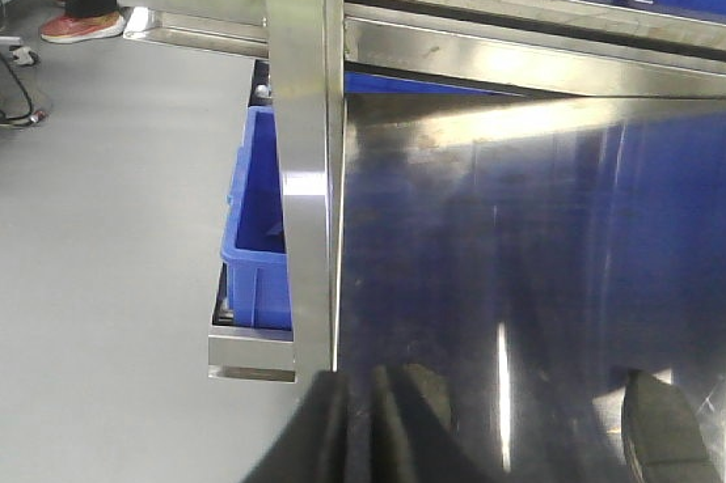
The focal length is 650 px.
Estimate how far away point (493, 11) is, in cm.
58.6
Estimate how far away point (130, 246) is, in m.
1.486
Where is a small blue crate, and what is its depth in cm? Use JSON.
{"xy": [264, 292], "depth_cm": 85.8}
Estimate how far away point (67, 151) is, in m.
1.724
